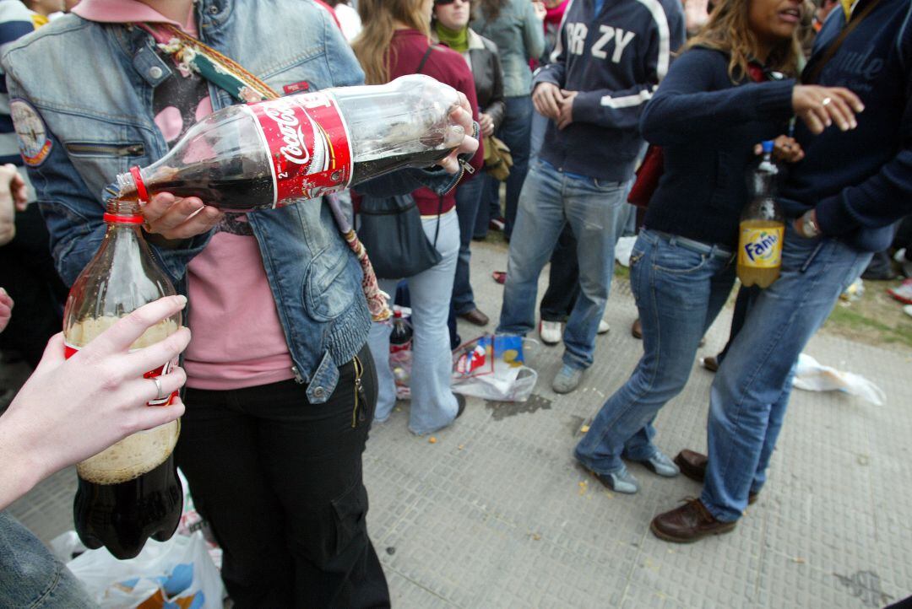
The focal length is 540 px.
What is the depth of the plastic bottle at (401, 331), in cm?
311.3
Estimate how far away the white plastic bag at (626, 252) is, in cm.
474.8
